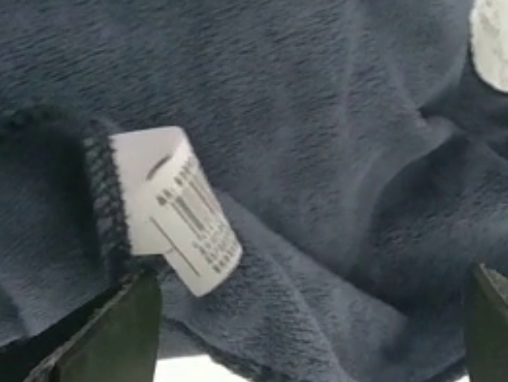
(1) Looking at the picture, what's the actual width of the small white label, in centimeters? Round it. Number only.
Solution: 2
